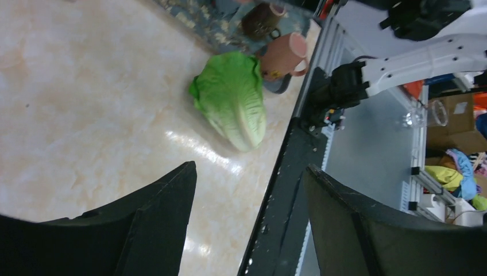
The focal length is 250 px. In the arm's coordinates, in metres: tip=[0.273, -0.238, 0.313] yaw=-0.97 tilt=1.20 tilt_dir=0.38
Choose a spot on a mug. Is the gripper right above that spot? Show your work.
Mug: pixel (281, 54)
Where the gripper would land: (156, 193)
Offset right in the image: about 0.200 m
Offset up in the image: about 0.273 m
Image right, in the arm's axes = (cos(yaw), sin(yaw)) = (cos(-0.97), sin(-0.97)) = (0.565, -0.825)
Image up, in the arm's axes = (-sin(yaw), cos(yaw)) = (0.825, 0.565)
Move = offset right * image right + offset up * image up = 0.200 * (0.565, -0.825) + 0.273 * (0.825, 0.565) = (0.338, -0.011) m
New position = tip + move = (0.273, -0.238) + (0.338, -0.011) = (0.611, -0.249) m
Distance to move = sqrt(0.338^2 + (-0.011)^2) = 0.338 m
Lined up (within 0.02 m)? 0.338 >= 0.02, so no
